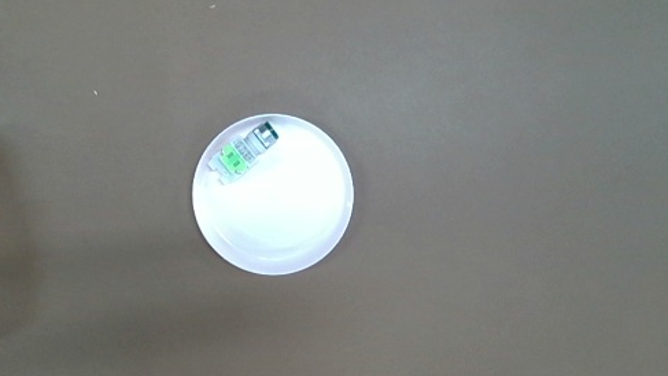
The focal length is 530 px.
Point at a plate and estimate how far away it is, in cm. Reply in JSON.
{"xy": [276, 220], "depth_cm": 62.6}
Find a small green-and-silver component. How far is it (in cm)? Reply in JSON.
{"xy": [242, 153], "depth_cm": 59.3}
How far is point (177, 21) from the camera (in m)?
0.60
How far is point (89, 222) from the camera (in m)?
0.63
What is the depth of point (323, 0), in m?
0.60
